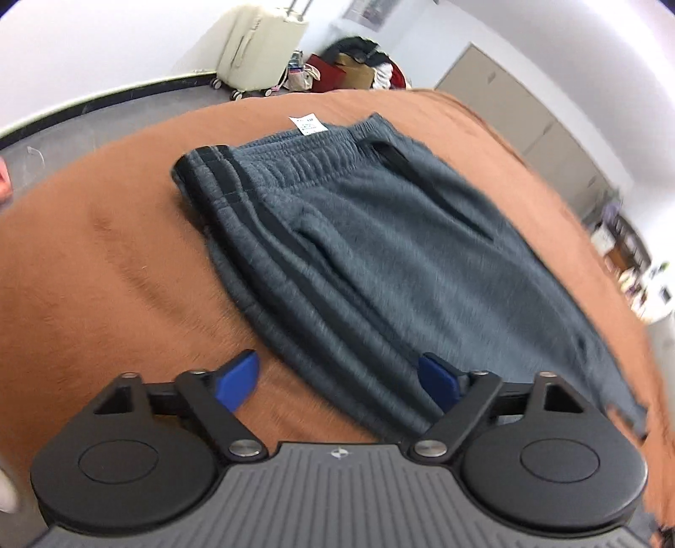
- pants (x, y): [371, 253]
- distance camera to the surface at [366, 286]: 19.8cm
